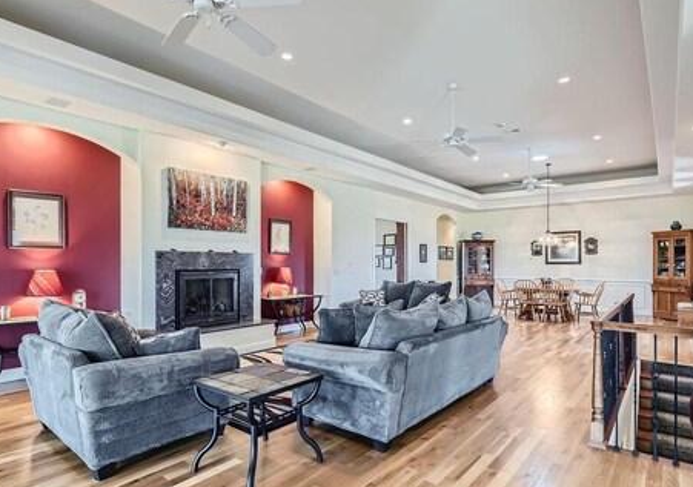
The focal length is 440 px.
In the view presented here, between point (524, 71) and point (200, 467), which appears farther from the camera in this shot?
point (524, 71)

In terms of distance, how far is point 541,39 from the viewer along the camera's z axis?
420cm

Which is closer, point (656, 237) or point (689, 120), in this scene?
point (689, 120)

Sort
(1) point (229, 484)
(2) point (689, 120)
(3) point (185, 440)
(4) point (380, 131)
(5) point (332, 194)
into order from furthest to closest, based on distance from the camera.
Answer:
(5) point (332, 194) > (4) point (380, 131) > (2) point (689, 120) > (3) point (185, 440) > (1) point (229, 484)

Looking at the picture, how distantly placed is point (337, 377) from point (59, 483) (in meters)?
1.75

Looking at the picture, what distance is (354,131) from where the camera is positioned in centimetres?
726

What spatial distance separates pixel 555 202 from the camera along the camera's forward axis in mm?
11117

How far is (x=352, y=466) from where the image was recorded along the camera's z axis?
265cm

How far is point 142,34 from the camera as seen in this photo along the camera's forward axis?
429cm

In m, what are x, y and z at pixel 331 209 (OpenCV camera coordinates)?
(-0.28, -0.61, 8.43)

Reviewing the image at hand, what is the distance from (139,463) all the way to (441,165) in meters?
8.39

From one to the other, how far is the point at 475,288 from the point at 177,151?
9340 millimetres

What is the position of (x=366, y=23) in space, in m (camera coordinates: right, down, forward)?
(0.18, -1.87, 3.94)

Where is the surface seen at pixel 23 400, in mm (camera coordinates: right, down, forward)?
(-2991, 1469, 4024)

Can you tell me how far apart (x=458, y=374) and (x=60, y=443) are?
308 centimetres

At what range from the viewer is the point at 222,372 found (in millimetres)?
3003

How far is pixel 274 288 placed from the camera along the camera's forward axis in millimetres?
7746

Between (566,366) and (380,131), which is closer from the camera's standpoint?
(566,366)

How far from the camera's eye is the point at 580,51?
14.5ft

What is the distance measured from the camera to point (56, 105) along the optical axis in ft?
15.3

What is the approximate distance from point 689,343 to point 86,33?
8.87 metres

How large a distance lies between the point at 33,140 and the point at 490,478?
5.53 m

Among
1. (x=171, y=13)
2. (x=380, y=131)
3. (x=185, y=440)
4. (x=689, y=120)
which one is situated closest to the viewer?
(x=185, y=440)
